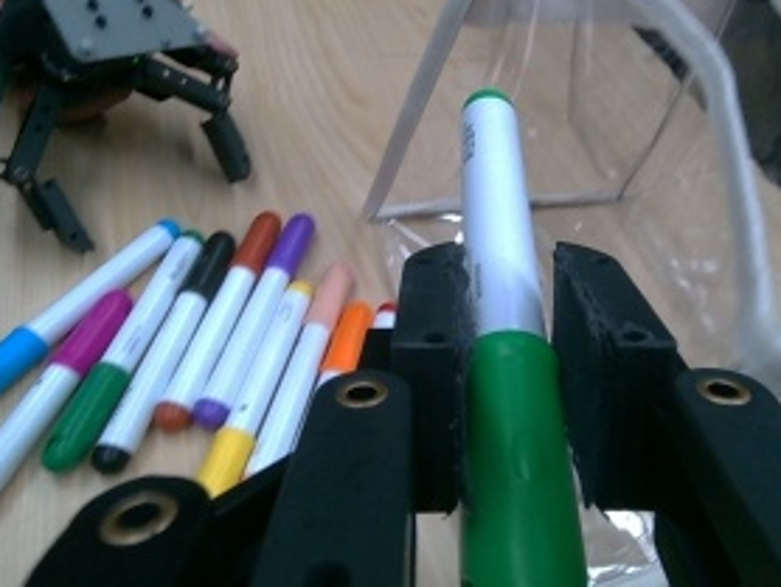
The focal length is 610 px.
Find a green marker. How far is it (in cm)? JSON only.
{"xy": [88, 411], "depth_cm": 25.4}
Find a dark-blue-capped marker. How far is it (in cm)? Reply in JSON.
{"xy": [4, 363], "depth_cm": 26.0}
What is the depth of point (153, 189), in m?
0.358
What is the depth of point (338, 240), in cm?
37.1
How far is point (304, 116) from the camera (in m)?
0.436
